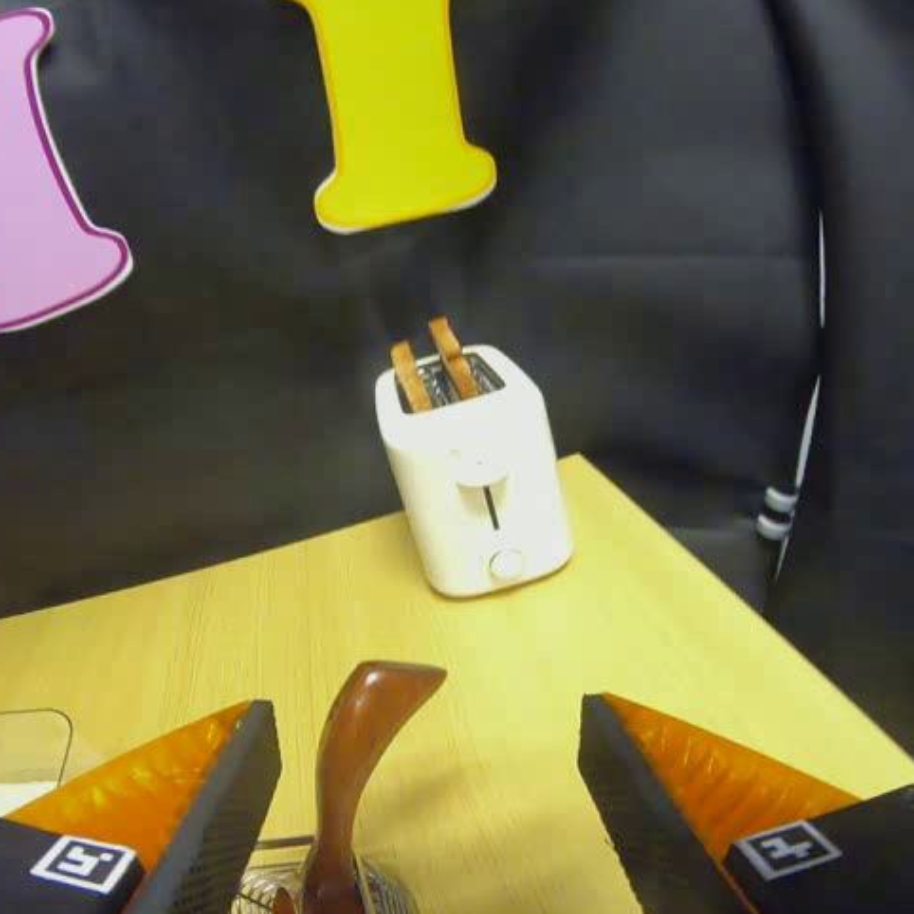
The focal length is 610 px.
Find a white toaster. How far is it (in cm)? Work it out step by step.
Position in the image: (471, 446)
Edge pixels: (401, 493), (553, 447)
Apparent span = sqrt((553 - 401)^2 + (493 - 447)^2) = 159 px
Real span: about 11.8 cm
Distance = focal length * real span / apparent span = 610 * 11.8 / 159 = 45.3 cm
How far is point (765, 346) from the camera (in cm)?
53.4
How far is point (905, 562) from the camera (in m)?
0.459
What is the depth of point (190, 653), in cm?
49.3
